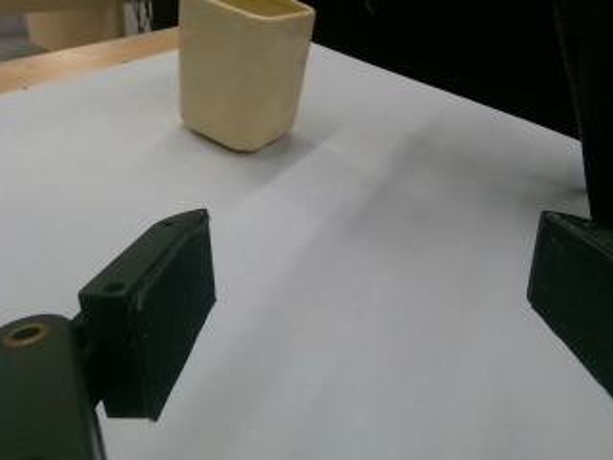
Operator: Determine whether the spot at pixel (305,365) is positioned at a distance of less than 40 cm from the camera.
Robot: yes
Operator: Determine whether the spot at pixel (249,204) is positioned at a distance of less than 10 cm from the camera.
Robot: no
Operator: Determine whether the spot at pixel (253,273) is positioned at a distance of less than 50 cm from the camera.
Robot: yes
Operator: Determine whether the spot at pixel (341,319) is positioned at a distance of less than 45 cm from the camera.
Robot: yes
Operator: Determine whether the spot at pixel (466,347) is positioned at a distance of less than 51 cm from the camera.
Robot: yes
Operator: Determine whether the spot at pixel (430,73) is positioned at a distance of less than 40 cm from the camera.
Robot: no
